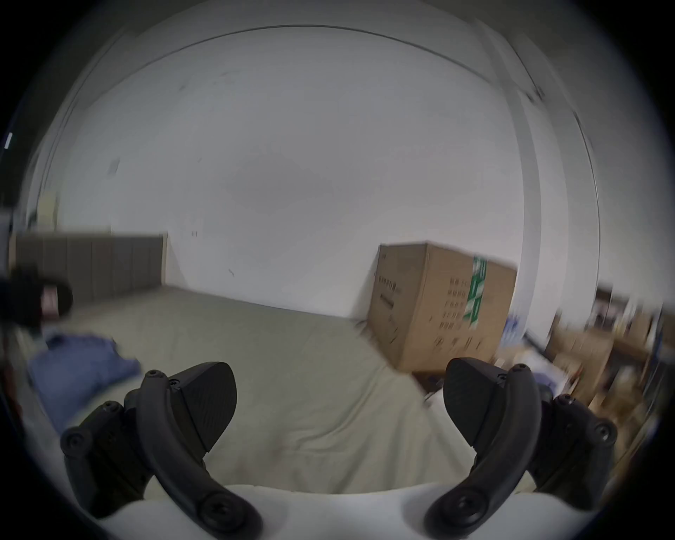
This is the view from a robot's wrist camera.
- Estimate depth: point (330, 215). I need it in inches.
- approximately 48.2 inches
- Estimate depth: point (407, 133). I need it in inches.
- approximately 46.8 inches
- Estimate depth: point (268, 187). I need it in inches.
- approximately 46.2 inches
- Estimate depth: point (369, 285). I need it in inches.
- approximately 50.6 inches
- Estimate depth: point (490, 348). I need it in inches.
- approximately 28.0 inches
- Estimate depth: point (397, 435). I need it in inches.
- approximately 14.4 inches
